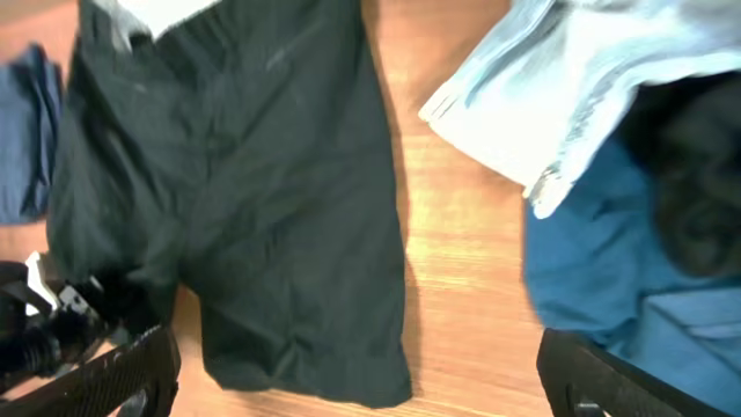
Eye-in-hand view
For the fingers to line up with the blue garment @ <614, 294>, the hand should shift 20.0 centimeters to the right.
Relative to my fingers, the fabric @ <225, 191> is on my left.
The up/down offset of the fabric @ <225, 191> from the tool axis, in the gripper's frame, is 9.9 centimeters down.
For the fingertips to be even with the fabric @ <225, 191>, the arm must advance 34.5 centimeters.
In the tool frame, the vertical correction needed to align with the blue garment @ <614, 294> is 11.9 centimeters down.
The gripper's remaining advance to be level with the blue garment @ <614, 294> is 17.5 centimeters.
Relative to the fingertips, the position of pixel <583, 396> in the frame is lower.
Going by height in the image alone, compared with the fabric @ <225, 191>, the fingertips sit lower.
